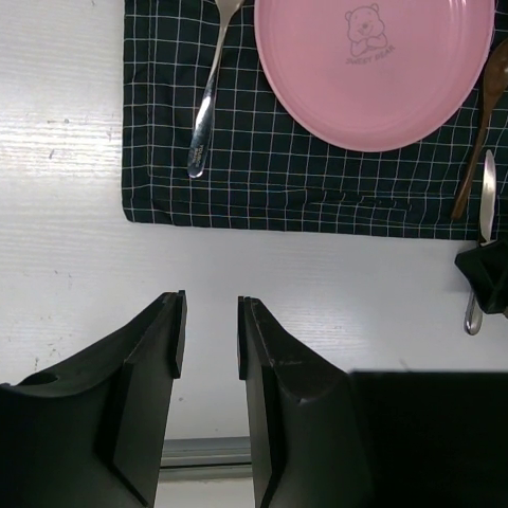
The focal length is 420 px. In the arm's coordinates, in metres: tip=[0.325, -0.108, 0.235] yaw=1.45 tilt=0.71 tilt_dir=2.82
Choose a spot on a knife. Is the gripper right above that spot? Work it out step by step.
Knife: at (487, 209)
Spot straight below the gripper: (177, 228)
Gap right in the image ≈ 0.297 m
Gap up in the image ≈ 0.016 m
Image right, in the arm's axes = (cos(yaw), sin(yaw)) = (cos(1.45), sin(1.45)) = (0.121, 0.993)
Image up, in the arm's axes = (-sin(yaw), cos(yaw)) = (-0.993, 0.121)
Move = gap right * image right + gap up * image up = 0.297 * (0.121, 0.993) + 0.016 * (-0.993, 0.121) = (0.020, 0.297) m
Goal = tip + move = (0.325, -0.108) + (0.020, 0.297) = (0.345, 0.189) m
Distance to move = sqrt(0.020^2 + 0.297^2) = 0.298 m
Lined up (within 0.02 m)? 0.298 >= 0.02, so no
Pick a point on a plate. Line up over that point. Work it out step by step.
Plate: at (372, 76)
Spot straight below the gripper: (177, 228)
Gap right in the image ≈ 0.165 m
Gap up in the image ≈ 0.129 m
Image right, in the arm's axes = (cos(yaw), sin(yaw)) = (cos(1.45), sin(1.45)) = (0.121, 0.993)
Image up, in the arm's axes = (-sin(yaw), cos(yaw)) = (-0.993, 0.121)
Move = gap right * image right + gap up * image up = 0.165 * (0.121, 0.993) + 0.129 * (-0.993, 0.121) = (-0.108, 0.179) m
Goal = tip + move = (0.325, -0.108) + (-0.108, 0.179) = (0.217, 0.071) m
Distance to move = sqrt((-0.108)^2 + 0.179^2) = 0.209 m
Already lined up (within 0.02 m)? 0.209 >= 0.02, so no
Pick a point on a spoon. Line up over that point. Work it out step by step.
Spoon: at (506, 57)
Spot straight below the gripper: (177, 228)
Gap right in the image ≈ 0.285 m
Gap up in the image ≈ 0.148 m
Image right, in the arm's axes = (cos(yaw), sin(yaw)) = (cos(1.45), sin(1.45)) = (0.121, 0.993)
Image up, in the arm's axes = (-sin(yaw), cos(yaw)) = (-0.993, 0.121)
Move = gap right * image right + gap up * image up = 0.285 * (0.121, 0.993) + 0.148 * (-0.993, 0.121) = (-0.112, 0.301) m
Goal = tip + move = (0.325, -0.108) + (-0.112, 0.301) = (0.213, 0.193) m
Distance to move = sqrt((-0.112)^2 + 0.301^2) = 0.321 m
Already lined up (within 0.02 m)? 0.321 >= 0.02, so no
